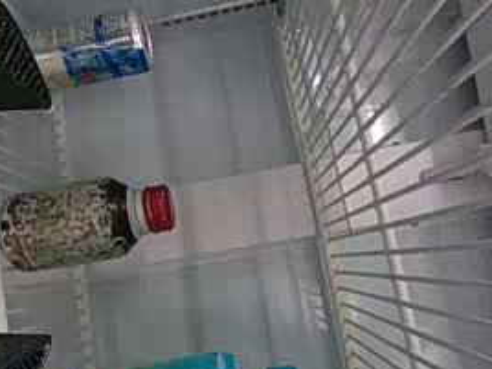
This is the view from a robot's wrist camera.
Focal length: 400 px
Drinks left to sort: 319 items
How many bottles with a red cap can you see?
Just one

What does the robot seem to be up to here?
Handling drinks around a wire rack

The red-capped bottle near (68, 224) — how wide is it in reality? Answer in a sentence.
The real-world width of the red-capped bottle near (68, 224) is close to 62 mm.

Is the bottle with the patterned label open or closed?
It is closed, with its cap on.

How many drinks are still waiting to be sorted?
There are 319 items left to sort.

